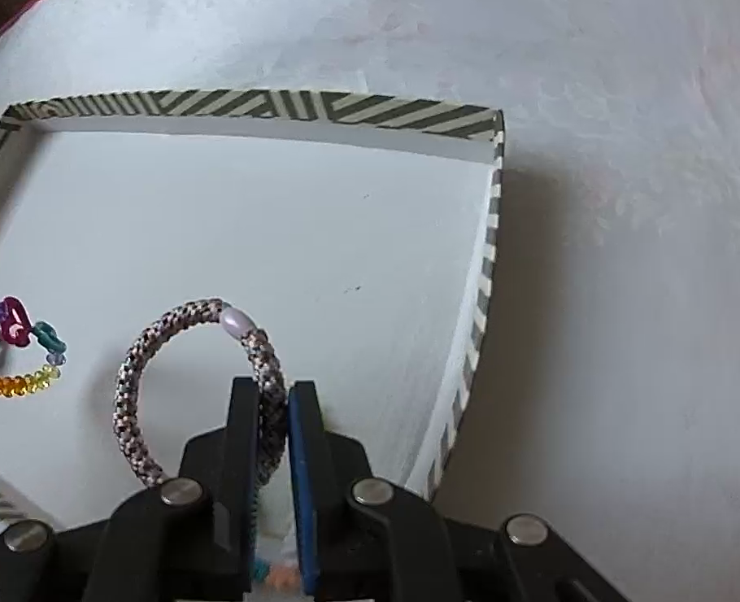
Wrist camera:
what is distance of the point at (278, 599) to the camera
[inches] 6.5 in
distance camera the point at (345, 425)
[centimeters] 19.0 cm
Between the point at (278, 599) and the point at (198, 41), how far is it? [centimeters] 29.9 cm
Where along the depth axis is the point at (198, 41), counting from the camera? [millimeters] 262 mm
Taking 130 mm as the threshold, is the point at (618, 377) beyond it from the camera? yes
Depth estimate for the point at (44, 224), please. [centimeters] 25.8 cm
